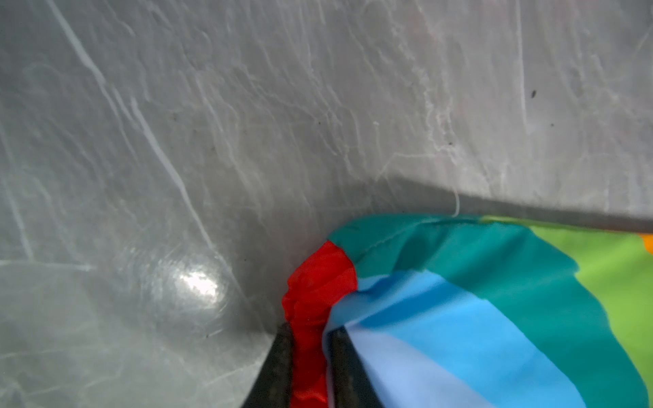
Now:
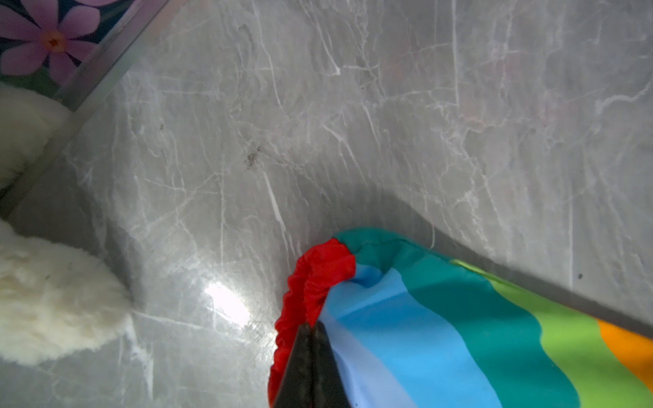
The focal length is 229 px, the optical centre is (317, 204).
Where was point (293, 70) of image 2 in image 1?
out of view
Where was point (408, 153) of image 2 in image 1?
out of view
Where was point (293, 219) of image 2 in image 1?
[113, 63]
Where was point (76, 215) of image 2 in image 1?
out of view
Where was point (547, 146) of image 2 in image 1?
out of view
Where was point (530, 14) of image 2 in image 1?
out of view
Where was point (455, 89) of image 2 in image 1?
out of view
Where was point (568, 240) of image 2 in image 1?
[517, 45]
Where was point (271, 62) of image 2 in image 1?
out of view
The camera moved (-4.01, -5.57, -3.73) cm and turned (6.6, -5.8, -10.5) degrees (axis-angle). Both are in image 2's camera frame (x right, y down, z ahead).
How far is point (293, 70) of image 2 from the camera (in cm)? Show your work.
Match in image 1: out of view, so can't triangulate
Depth by eye ~ 12.7 cm
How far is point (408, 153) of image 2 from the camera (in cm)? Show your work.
Match in image 1: out of view, so can't triangulate
Depth by eye ~ 13.0 cm
